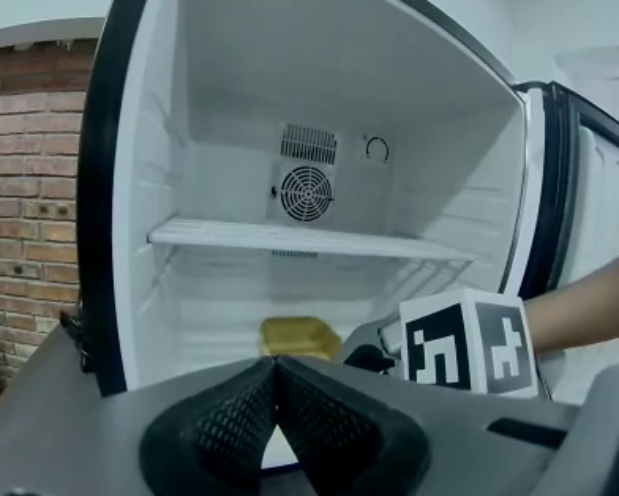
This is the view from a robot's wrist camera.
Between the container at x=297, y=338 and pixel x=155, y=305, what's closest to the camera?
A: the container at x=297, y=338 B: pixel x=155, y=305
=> B
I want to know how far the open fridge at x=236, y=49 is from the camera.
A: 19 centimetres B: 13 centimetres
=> A
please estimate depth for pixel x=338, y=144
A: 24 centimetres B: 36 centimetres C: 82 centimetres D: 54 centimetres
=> B
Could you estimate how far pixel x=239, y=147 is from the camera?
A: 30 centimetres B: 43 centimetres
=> A
